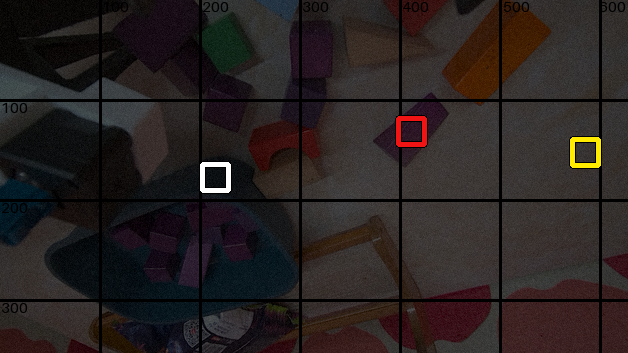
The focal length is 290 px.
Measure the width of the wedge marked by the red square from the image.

That'd be about 31 millimeters.

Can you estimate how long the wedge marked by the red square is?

60 millimeters.

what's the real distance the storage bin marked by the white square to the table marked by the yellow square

About 351 millimeters apart.

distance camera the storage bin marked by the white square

255 millimeters, roughly.

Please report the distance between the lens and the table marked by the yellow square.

Close to 283 millimeters.

